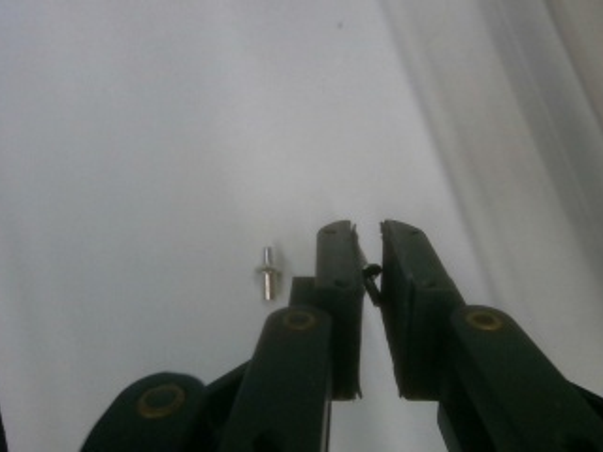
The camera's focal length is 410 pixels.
**Question:** What's the depth to the spot at x=244, y=89?
A) 9.4 centimeters
B) 14.8 centimeters
C) 3.8 centimeters
D) 6.0 centimeters
**Answer:** B)

**Question:** Who is nearer to the camera, the spot at x=507, y=166 or the spot at x=447, y=420?
A) the spot at x=447, y=420
B) the spot at x=507, y=166
**Answer:** A)

**Question:** For this image, determine the depth of the small silver screw at x=268, y=274.
A) 13.7 centimeters
B) 23.4 centimeters
**Answer:** A)

